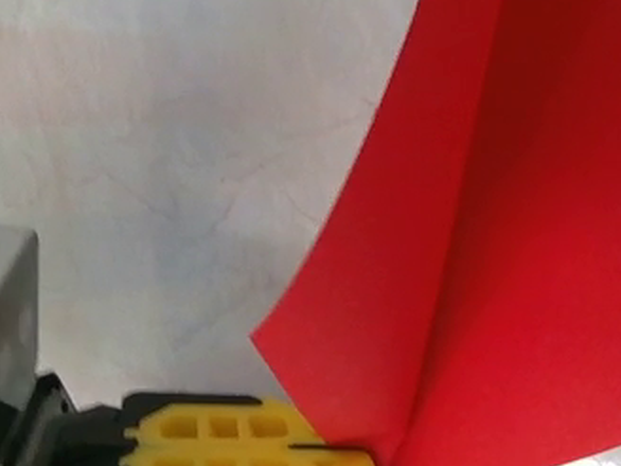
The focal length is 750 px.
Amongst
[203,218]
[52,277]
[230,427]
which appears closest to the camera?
[230,427]

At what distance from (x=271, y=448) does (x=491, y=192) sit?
8.7 cm

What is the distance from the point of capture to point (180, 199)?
0.28m

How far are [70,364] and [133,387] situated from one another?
0.230ft

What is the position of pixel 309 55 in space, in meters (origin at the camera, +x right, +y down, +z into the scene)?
(0.000, -0.049, 0.213)

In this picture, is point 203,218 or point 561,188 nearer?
point 561,188

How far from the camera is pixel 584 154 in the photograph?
0.15 m

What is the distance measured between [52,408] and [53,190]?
173 mm

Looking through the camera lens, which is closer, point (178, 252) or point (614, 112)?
point (614, 112)

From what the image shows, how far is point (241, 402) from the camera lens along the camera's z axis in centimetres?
21.2

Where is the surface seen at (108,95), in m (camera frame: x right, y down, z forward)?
(-0.082, -0.055, 0.312)

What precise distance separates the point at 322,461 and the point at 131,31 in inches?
7.25

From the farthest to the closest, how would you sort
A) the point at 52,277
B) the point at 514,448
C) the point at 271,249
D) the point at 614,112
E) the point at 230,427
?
1. the point at 52,277
2. the point at 271,249
3. the point at 230,427
4. the point at 514,448
5. the point at 614,112

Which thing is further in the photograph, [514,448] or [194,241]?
[194,241]

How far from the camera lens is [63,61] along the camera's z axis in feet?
1.13

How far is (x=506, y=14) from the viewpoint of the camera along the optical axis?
16.0cm

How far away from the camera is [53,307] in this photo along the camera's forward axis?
389 mm

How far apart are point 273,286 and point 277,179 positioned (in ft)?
0.11

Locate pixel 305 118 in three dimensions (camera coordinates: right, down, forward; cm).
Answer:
(-0.1, -3.2, 21.6)

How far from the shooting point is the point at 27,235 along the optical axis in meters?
0.17

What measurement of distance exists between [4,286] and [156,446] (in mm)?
62

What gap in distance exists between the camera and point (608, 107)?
0.474 ft

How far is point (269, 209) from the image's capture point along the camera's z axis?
0.766 feet
